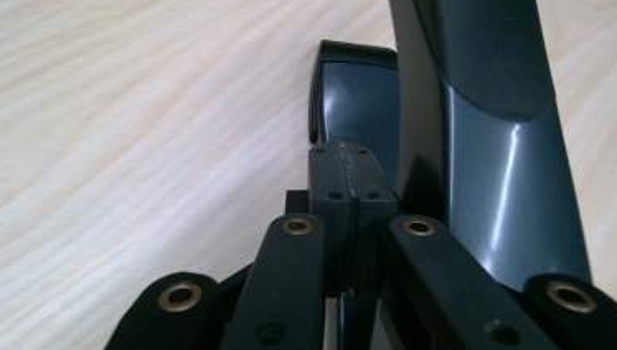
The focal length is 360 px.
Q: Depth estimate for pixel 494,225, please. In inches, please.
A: approx. 3.1 inches
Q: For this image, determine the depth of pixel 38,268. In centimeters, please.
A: approx. 13.0 centimeters
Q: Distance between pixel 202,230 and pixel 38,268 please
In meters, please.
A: approx. 0.058 meters
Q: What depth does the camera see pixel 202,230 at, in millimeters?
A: approx. 146 millimeters
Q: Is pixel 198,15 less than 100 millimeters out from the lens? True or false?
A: false
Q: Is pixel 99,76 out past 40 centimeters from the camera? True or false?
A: false
